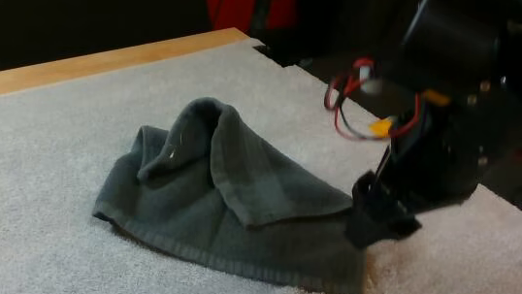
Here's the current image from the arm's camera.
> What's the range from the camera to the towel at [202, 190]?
The depth is 24.5 inches.
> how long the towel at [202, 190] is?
It's about 10.9 inches long.
